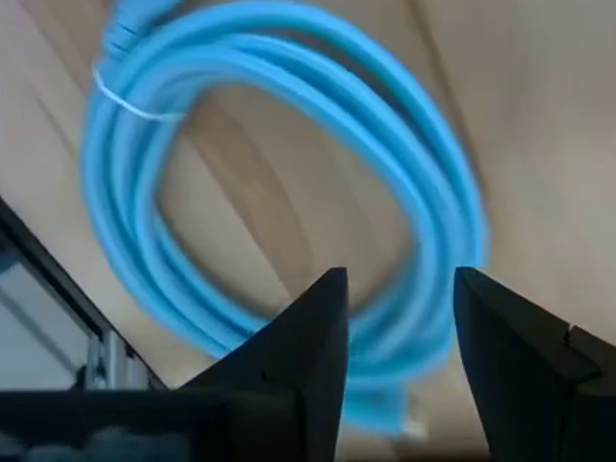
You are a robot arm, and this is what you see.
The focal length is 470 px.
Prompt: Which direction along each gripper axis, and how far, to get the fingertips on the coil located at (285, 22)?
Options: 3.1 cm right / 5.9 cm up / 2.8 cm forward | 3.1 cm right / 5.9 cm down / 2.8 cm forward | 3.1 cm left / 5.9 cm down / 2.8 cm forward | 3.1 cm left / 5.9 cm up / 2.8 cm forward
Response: 3.1 cm left / 5.9 cm up / 2.8 cm forward

